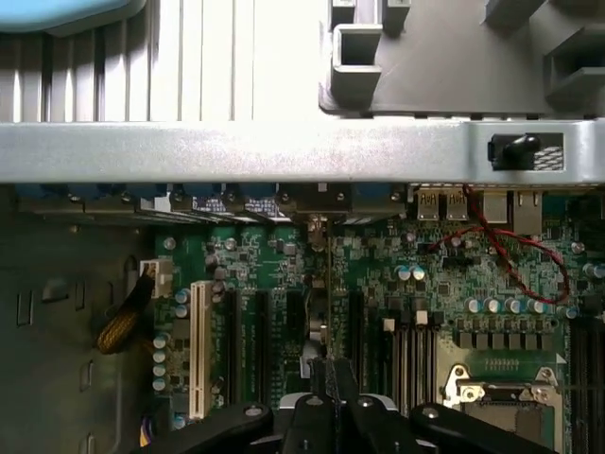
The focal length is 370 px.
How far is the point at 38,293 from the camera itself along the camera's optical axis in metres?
0.157

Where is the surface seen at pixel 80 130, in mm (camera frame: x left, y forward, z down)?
(60, 101, -27)

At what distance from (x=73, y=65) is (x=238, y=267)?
0.196 metres

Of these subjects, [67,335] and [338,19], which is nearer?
[67,335]

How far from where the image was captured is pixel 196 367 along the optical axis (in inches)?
9.34

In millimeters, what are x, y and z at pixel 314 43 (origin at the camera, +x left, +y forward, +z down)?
(-9, 269, -136)

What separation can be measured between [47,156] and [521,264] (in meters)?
0.261

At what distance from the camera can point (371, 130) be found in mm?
98

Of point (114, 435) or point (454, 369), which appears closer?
point (114, 435)

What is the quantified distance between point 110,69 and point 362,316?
0.832 feet

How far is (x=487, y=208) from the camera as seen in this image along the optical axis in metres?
0.218

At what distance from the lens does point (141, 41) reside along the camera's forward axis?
0.272 m

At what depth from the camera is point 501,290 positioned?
0.243 m

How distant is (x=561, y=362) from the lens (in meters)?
0.240

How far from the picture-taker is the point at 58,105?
0.897ft

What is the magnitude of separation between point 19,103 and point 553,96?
1.266ft
